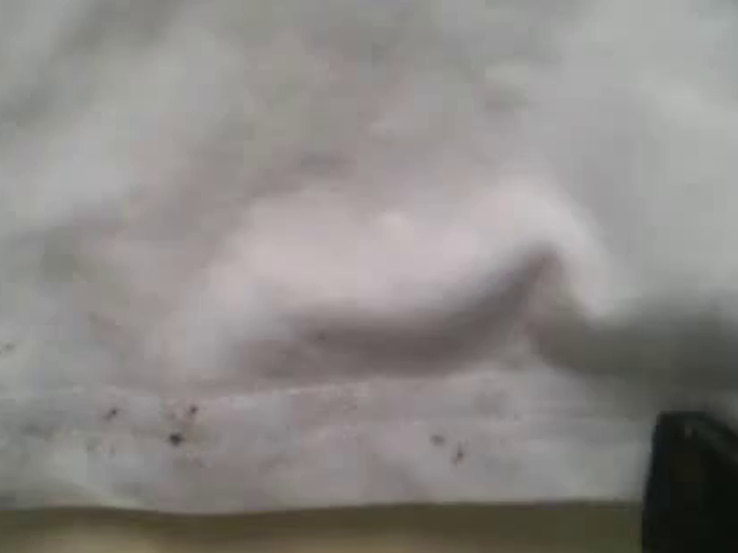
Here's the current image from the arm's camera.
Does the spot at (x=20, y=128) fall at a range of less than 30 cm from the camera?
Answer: Yes
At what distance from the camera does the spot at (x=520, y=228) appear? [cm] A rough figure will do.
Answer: 13 cm
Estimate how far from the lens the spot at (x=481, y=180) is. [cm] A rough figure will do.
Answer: 13 cm
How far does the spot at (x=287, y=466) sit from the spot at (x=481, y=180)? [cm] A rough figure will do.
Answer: 5 cm
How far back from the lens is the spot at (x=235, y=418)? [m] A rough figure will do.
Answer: 0.13 m
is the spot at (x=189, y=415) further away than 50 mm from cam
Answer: Yes
